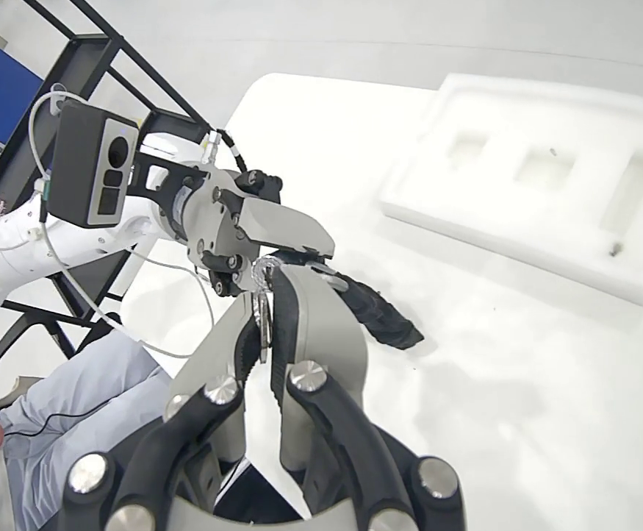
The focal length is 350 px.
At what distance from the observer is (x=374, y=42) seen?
4.912 ft

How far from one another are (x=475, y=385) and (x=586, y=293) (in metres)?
0.150

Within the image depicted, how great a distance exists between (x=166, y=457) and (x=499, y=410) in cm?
40.4

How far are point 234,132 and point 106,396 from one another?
0.630 meters

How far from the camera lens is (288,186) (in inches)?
24.03

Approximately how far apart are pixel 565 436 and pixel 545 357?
0.079m

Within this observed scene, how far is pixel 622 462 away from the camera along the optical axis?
32.7 centimetres

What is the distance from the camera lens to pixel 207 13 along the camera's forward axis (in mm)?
2135

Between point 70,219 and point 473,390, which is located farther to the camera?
point 473,390

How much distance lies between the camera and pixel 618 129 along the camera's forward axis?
40.3 centimetres

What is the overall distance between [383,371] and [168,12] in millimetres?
2954

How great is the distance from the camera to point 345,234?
1.750ft

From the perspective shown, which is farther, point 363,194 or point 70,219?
point 363,194

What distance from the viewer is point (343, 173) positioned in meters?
0.572

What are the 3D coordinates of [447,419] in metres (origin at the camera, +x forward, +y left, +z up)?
(0.396, -0.139, -0.171)

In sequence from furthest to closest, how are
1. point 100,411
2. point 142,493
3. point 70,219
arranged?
point 100,411, point 70,219, point 142,493

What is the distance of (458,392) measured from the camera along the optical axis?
40.2 cm

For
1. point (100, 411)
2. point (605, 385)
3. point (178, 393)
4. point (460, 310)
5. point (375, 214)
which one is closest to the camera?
point (178, 393)

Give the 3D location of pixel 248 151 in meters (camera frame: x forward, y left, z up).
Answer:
(0.678, 0.145, 0.222)

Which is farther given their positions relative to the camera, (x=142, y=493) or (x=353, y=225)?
(x=353, y=225)

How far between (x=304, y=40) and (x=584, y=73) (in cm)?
114.0

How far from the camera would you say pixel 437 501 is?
64mm

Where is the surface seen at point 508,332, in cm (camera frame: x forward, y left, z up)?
(40.6, -20.5, -7.4)
